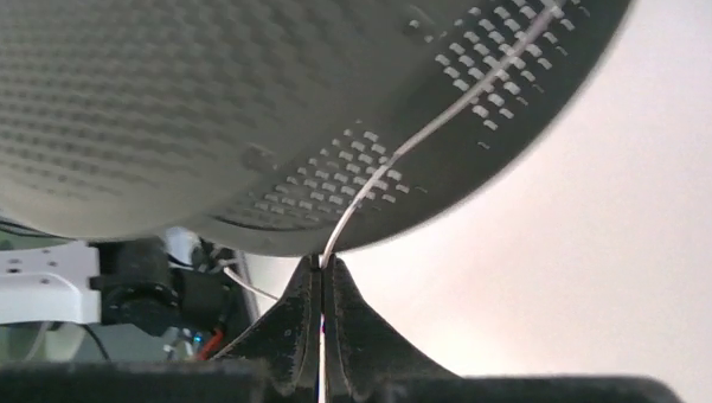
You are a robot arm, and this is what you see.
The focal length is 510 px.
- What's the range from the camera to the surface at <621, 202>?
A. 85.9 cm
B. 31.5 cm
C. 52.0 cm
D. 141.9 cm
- B. 31.5 cm
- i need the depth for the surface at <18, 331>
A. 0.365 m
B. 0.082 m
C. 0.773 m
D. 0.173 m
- C. 0.773 m
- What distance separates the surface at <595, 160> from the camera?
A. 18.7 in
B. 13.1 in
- B. 13.1 in
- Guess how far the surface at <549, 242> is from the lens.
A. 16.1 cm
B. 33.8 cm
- B. 33.8 cm
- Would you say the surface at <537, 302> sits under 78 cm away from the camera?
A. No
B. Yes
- B. Yes
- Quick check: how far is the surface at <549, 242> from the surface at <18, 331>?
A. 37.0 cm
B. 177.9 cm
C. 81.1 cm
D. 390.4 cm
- C. 81.1 cm
